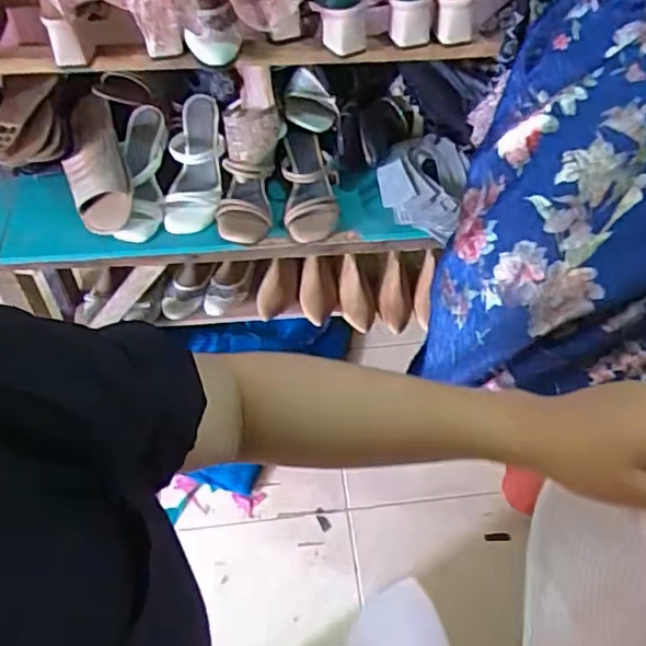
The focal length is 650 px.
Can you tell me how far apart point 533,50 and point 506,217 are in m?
0.204

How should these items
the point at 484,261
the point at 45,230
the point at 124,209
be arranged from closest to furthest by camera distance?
the point at 484,261
the point at 124,209
the point at 45,230

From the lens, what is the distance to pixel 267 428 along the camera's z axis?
1.402ft

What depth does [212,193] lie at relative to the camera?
3.483ft

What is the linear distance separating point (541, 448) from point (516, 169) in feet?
1.485

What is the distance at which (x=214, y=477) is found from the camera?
4.736ft

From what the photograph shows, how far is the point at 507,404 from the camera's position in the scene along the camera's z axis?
38.0cm

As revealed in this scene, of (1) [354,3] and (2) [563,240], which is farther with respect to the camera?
(1) [354,3]

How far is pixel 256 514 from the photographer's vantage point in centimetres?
141.0

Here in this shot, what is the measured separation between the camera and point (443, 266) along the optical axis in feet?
2.685

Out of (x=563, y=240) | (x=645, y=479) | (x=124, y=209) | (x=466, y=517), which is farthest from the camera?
(x=466, y=517)

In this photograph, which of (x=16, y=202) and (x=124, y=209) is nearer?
(x=124, y=209)

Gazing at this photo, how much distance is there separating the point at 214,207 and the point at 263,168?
104mm

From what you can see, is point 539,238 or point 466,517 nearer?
point 539,238

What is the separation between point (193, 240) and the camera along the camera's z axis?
1.040 meters

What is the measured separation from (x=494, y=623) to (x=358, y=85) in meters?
1.075

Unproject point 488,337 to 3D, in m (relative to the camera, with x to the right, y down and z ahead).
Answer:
(0.192, 0.017, 0.750)

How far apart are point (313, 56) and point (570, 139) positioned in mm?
391

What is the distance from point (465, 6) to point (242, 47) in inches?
11.99

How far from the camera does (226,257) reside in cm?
104.9

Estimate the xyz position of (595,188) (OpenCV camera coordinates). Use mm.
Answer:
(274, -135, 651)

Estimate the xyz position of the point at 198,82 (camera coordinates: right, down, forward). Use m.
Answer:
(-0.208, -0.402, 1.081)

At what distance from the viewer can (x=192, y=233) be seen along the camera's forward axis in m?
1.040
